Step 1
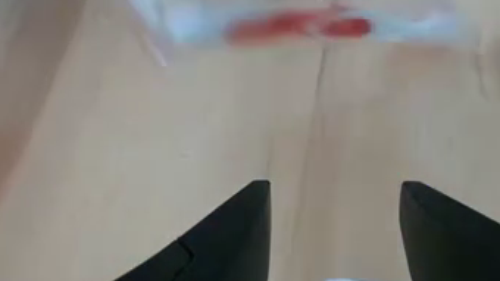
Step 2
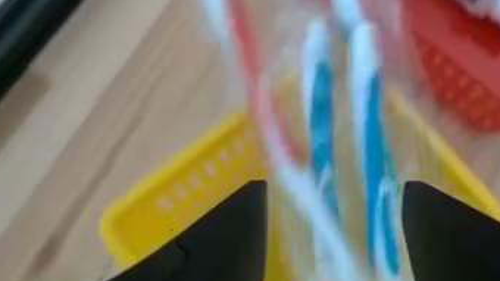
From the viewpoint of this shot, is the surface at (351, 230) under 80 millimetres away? no
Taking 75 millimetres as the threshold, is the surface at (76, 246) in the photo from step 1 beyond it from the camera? yes
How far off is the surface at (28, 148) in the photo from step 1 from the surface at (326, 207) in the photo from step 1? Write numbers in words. one hundred twenty-one millimetres
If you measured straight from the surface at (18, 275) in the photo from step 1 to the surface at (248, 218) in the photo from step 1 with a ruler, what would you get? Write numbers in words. one hundred twenty-seven millimetres
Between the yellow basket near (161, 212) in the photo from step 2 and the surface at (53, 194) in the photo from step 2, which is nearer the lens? the yellow basket near (161, 212) in the photo from step 2
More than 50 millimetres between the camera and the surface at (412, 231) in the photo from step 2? yes
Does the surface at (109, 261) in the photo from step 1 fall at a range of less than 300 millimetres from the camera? yes
